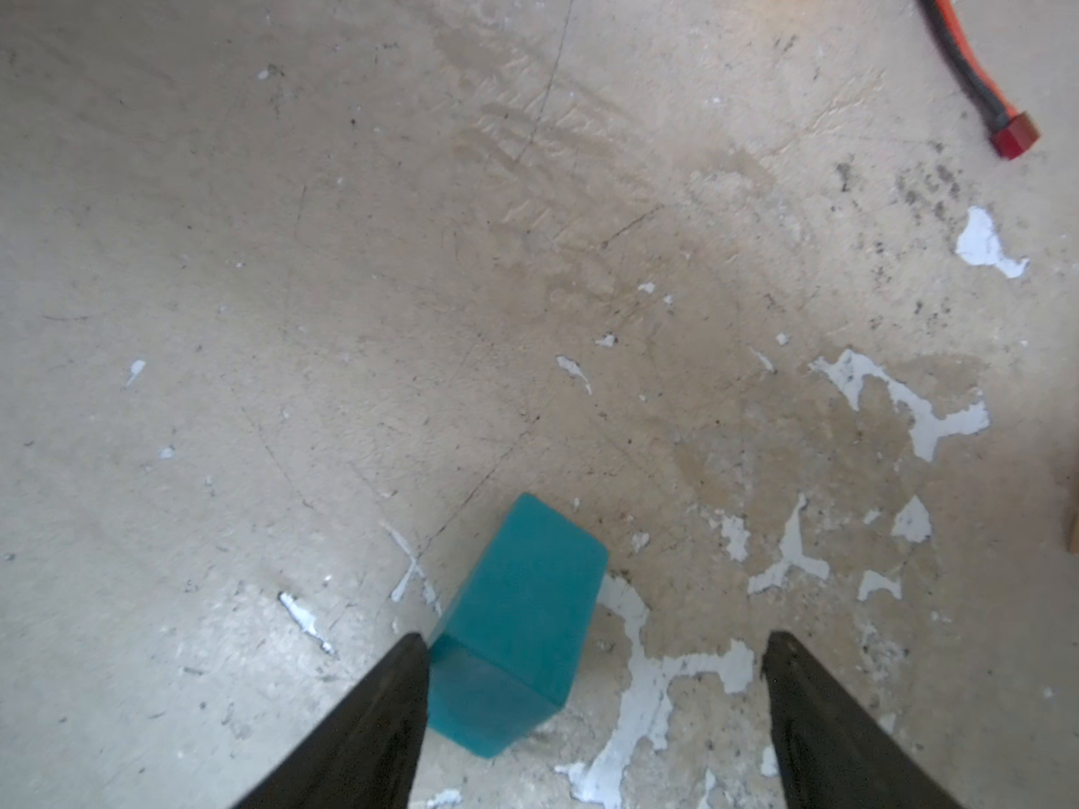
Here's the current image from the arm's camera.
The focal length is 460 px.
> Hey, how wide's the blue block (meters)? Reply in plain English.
I'd put it at 0.030 meters.
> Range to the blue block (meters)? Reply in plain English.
I'd say 0.096 meters.
